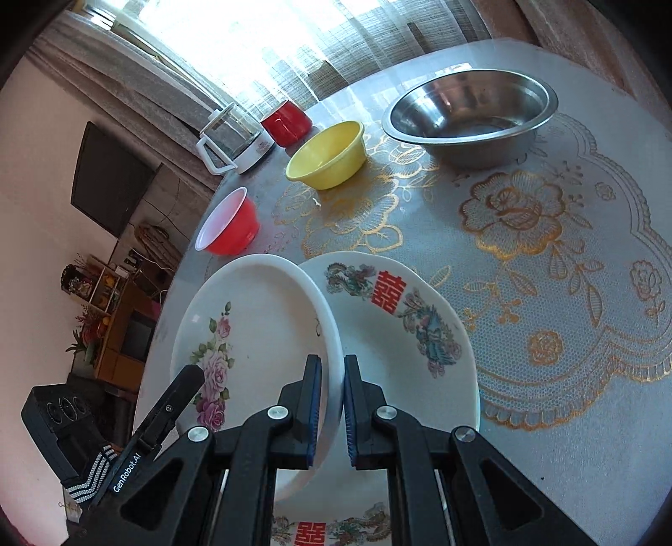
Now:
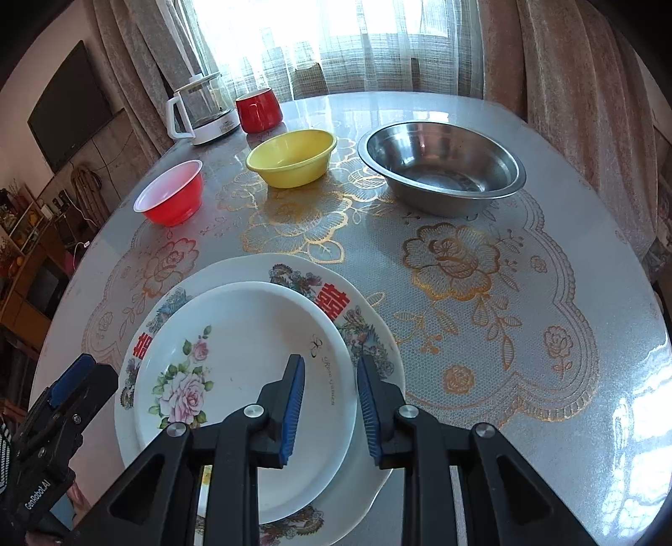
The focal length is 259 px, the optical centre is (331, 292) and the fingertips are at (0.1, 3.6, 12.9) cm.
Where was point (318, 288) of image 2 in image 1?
[374, 278]
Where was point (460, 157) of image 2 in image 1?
[489, 101]
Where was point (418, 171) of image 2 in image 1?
[454, 129]
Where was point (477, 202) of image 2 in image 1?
[519, 139]
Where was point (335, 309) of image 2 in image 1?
[394, 296]
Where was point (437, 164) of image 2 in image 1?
[470, 116]
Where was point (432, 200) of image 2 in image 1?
[473, 152]
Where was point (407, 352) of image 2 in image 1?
[485, 326]
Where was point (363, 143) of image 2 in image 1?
[387, 119]
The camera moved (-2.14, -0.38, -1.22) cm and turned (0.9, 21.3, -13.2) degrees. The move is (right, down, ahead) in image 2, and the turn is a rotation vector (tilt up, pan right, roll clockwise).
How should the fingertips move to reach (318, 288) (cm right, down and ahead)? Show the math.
Match in image 1: (374, 278)
Lens distortion: small
With the camera's turn undone = (374, 278) rotated by (-0.9, -21.3, 13.2) degrees = (279, 281)
Shift in x = 279 - 318 = -39 px
Pixels from centre = 279 - 331 = -52 px
Depth = (focal length * move right - pixels from centre * move ahead) / shift = (259 * (-2.14) - (-52) * (-1.22)) / (-39) = (-554.26 - 63.44) / (-39) = -617.7 / (-39) = 15.8 cm
Right of the camera = (x - centre x) * depth / focal length = (318 - 331) * 15.8 / 259 = -0.8 cm
Down from the camera = (y - centre y) * depth / focal length = (288 - 292) * 15.8 / 259 = -0.2 cm
Offset = (right, down, depth) - fingertips = (-0.8, -0.2, 15.8) - (0.1, 3.6, 12.9) = (-0.9, -3.8, 2.9) cm
Would closing now pinch that exact spot? no
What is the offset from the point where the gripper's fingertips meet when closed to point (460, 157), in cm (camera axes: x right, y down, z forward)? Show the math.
Match in image 1: (489, 101)
Lens distortion: too large to triangulate
Depth ~ 24.2 cm
Right of the camera ~ 15.0 cm
Down from the camera ~ -15.6 cm
Offset = (right, down, depth) - fingertips = (15.0, -15.6, 24.2) - (0.1, 3.6, 12.9) = (14.9, -19.2, 11.3) cm
Would closing now pinch that exact spot? no
